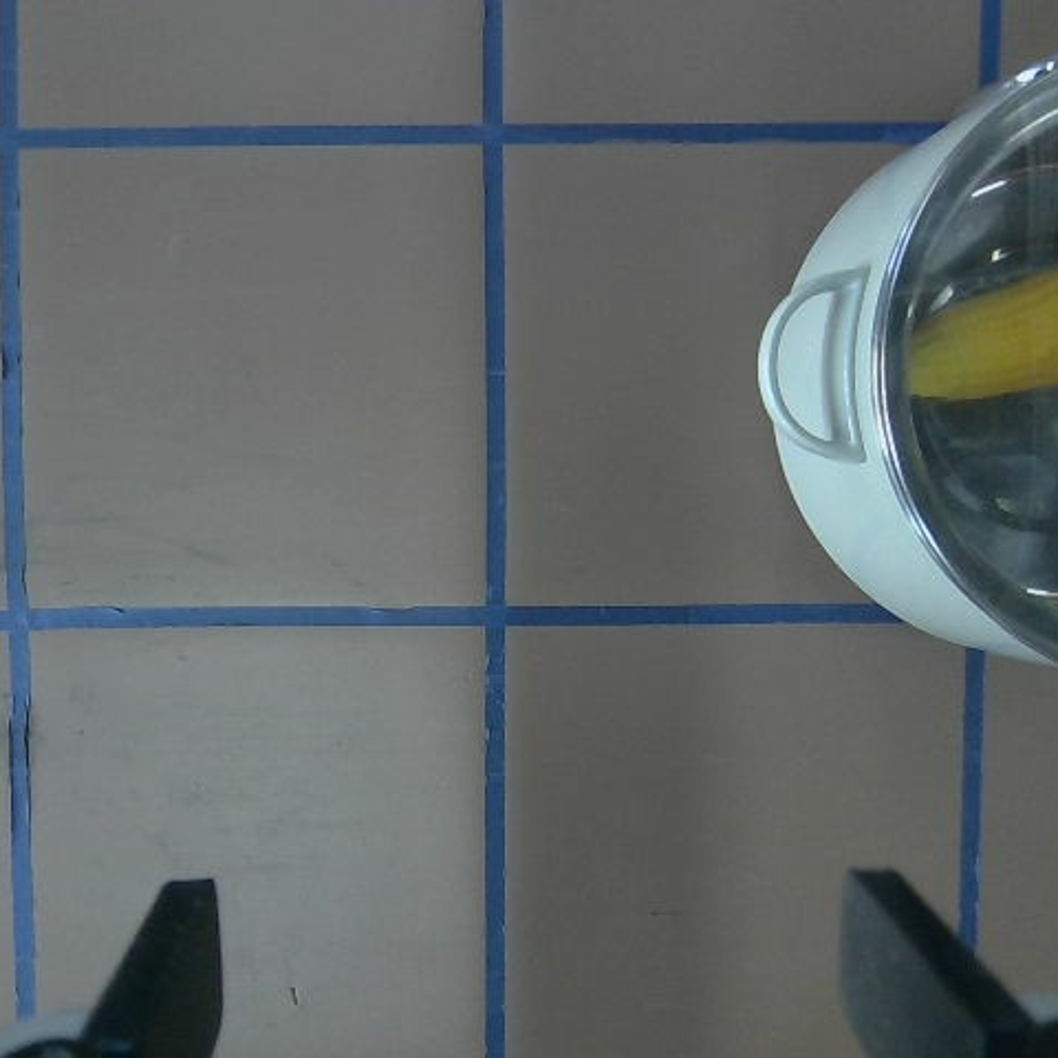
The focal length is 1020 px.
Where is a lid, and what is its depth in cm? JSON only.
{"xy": [1012, 309], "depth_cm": 42.2}
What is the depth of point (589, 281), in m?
0.503
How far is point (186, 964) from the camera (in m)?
0.128
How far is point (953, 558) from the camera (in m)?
0.373
